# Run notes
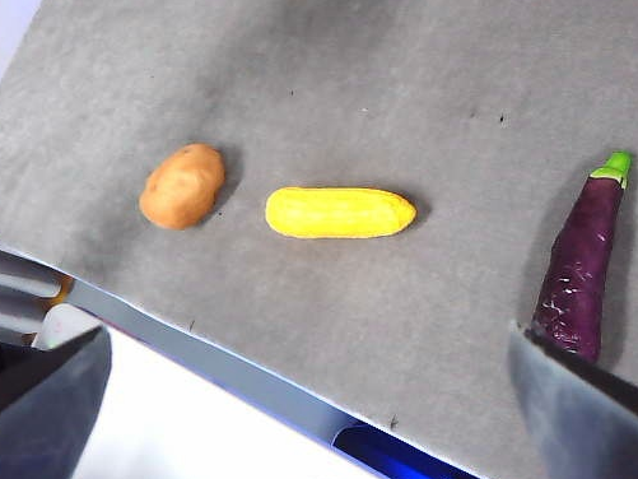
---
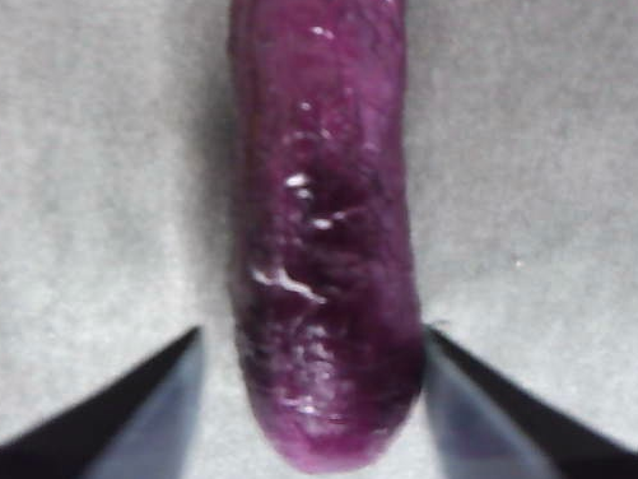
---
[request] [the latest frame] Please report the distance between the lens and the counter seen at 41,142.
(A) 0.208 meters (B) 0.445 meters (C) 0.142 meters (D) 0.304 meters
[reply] C
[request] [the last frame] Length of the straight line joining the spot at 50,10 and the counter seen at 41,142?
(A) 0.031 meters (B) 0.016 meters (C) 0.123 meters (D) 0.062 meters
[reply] A
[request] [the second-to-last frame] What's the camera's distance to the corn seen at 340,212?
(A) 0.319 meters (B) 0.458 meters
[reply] B
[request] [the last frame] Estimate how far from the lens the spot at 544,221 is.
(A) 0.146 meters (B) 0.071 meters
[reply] A
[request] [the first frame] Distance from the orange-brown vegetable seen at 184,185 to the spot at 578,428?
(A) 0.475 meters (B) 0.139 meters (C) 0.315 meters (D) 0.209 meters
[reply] A
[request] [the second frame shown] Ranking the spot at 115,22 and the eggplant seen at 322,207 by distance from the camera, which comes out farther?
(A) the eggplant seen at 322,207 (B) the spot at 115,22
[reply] B
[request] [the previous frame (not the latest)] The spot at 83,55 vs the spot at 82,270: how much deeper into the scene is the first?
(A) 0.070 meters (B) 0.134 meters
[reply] B
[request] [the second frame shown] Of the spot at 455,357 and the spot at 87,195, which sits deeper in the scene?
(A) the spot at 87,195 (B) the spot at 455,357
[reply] A
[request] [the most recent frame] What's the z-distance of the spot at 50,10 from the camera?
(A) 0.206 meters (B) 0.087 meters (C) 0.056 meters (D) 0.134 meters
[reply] D
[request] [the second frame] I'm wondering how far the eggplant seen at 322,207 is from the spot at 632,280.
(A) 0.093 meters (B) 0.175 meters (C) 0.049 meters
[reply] A
